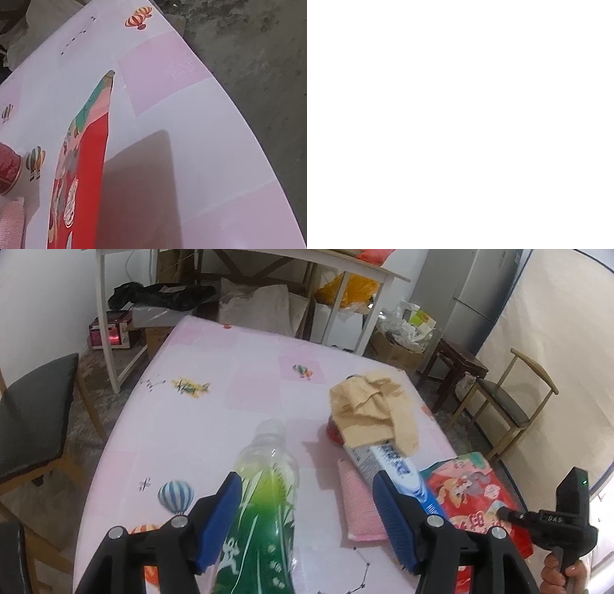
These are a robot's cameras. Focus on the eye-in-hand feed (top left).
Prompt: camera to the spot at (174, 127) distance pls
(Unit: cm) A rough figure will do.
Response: 21

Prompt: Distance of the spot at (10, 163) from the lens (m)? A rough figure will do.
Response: 0.31

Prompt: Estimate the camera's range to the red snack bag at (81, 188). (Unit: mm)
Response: 111

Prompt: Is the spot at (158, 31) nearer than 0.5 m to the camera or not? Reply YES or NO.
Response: YES

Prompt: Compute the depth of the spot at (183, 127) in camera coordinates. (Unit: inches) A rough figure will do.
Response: 8

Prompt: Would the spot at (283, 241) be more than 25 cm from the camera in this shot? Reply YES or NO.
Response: NO

